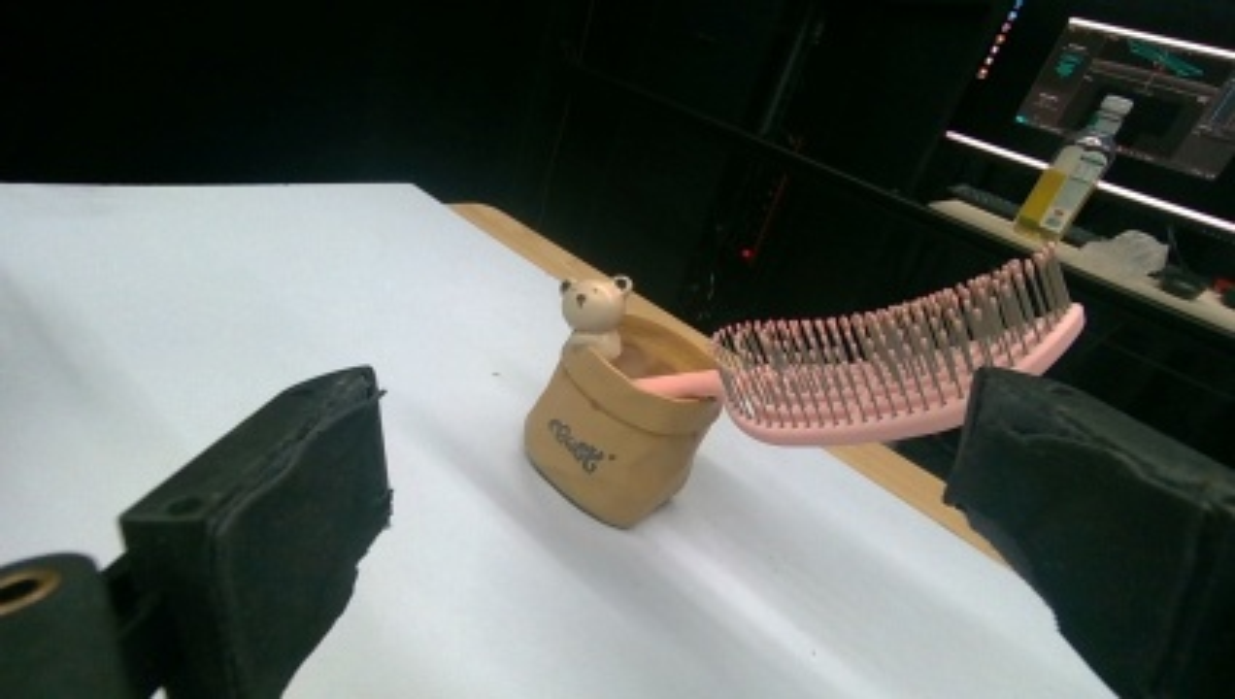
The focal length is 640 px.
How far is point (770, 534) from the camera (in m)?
0.33
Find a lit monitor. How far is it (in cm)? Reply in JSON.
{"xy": [1143, 71], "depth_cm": 120.2}
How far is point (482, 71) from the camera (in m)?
1.38
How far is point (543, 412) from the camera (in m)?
0.30
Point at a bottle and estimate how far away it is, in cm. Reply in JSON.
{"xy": [1070, 167], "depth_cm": 106.3}
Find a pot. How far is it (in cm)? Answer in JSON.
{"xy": [621, 438], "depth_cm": 27.6}
